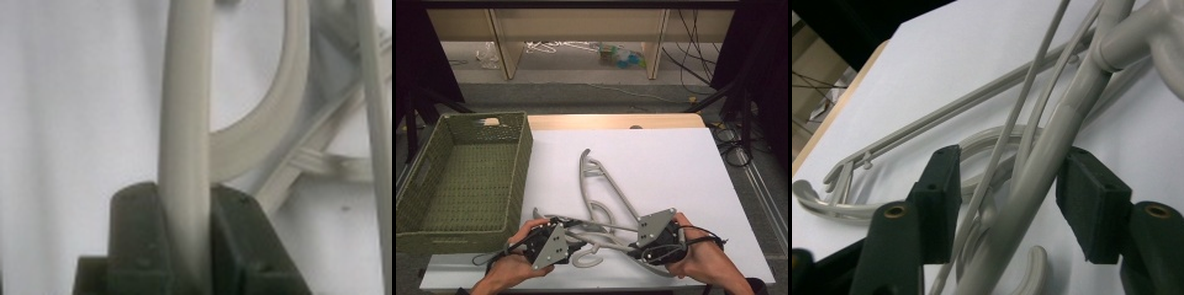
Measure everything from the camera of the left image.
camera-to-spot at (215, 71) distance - 230mm
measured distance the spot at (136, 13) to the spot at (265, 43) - 56mm
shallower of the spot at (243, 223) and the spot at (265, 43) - the spot at (243, 223)
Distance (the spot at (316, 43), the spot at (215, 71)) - 46mm
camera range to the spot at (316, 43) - 243mm
